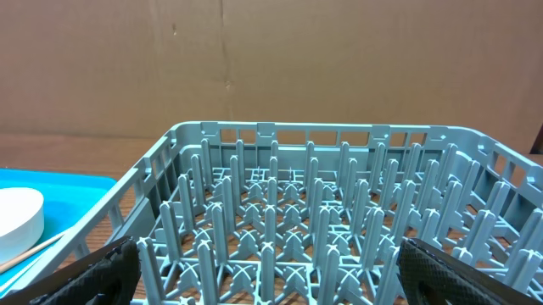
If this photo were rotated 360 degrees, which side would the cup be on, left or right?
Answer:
left
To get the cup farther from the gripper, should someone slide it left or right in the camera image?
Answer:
left
